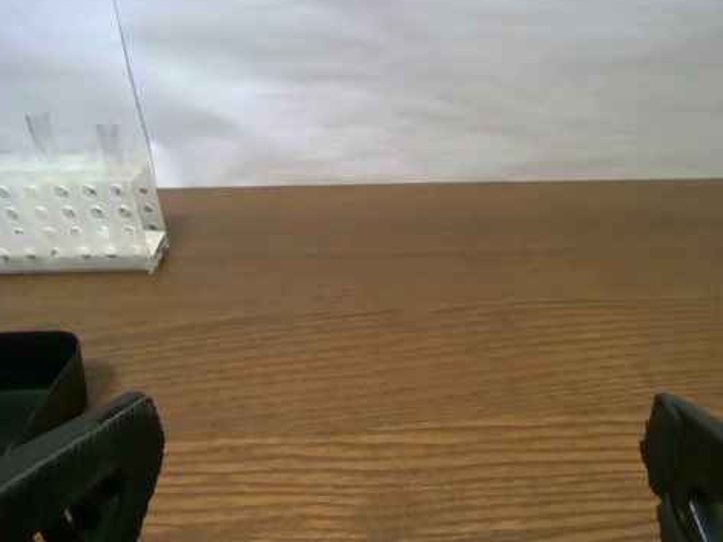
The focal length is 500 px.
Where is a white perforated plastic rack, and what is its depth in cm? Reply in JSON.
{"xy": [43, 211], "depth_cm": 41.3}
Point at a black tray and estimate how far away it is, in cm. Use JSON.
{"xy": [6, 373], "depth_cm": 31.6}
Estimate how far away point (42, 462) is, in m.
0.069
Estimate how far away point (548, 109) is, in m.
0.606
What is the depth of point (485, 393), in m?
0.339
